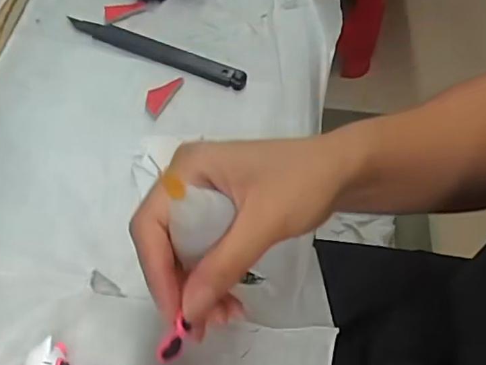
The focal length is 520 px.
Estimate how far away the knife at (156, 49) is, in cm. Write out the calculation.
Edges: (68, 19), (245, 83)
True size across the view ≈ 13.8 cm
Size in pixels = √((245 - 68)² + (83 - 19)²) = 188 px
Depth = focal length × true size / size in pixels = 520 × 13.8 / 188 = 38.2 cm
